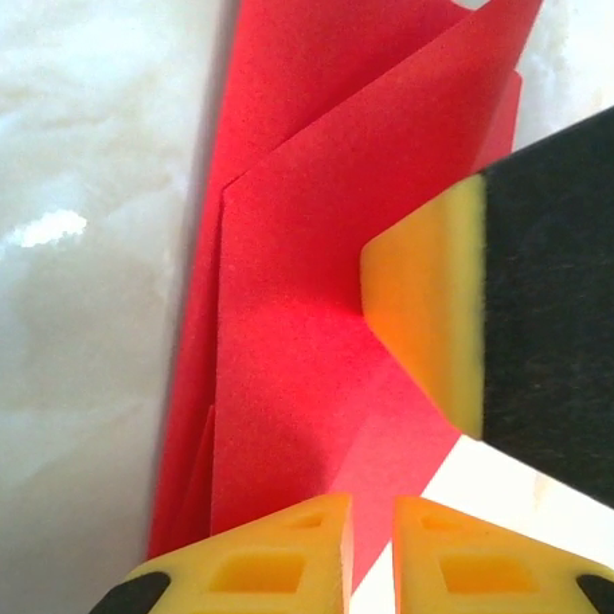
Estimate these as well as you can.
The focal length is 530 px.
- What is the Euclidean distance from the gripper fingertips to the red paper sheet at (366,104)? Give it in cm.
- The red paper sheet at (366,104) sits 8.1 cm from the gripper's fingertips.
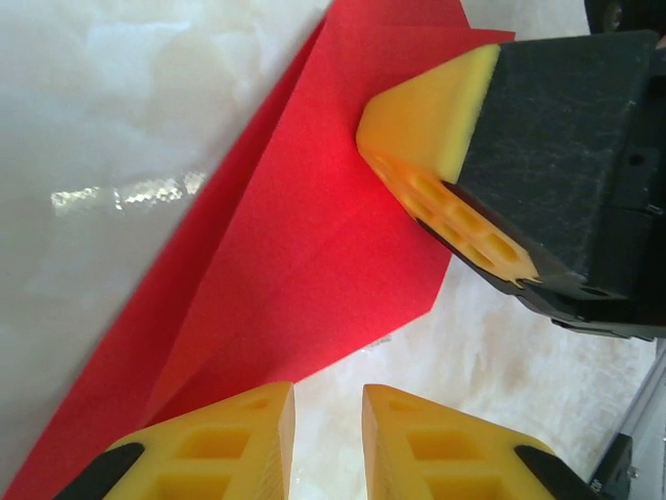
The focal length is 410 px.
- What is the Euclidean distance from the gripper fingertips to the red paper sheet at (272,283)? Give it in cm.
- The red paper sheet at (272,283) sits 3.3 cm from the gripper's fingertips.
